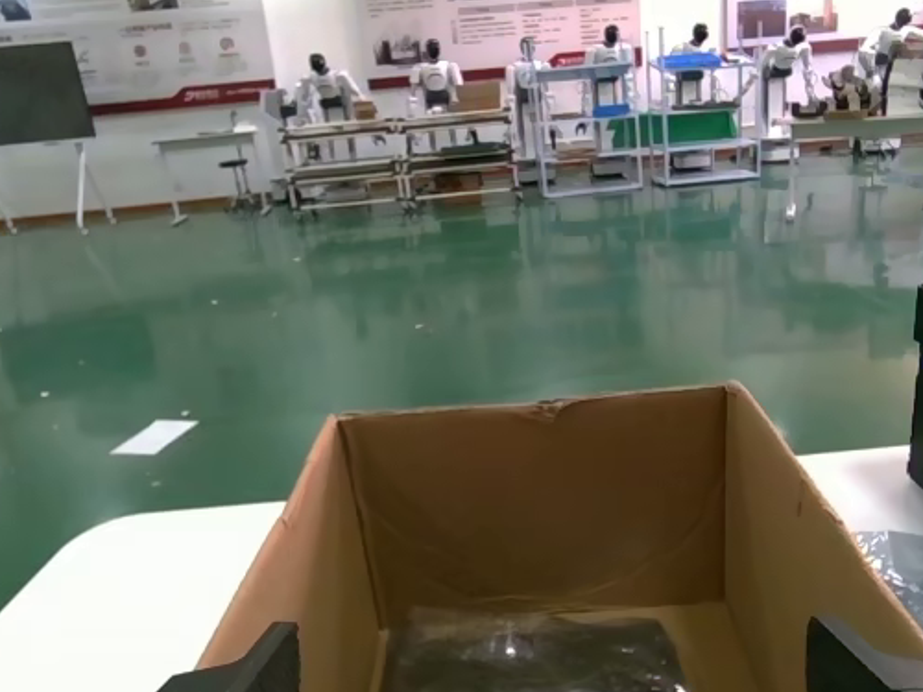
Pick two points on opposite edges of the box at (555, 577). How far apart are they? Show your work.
True size ~ 24.2 cm
Edges: (249, 573), (878, 582)
Apparent size = sqrt((878 - 249)**2 + (582 - 573)**2) = 629 px
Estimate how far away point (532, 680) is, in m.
0.415
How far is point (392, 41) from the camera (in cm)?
671.4
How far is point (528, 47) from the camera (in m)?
6.288
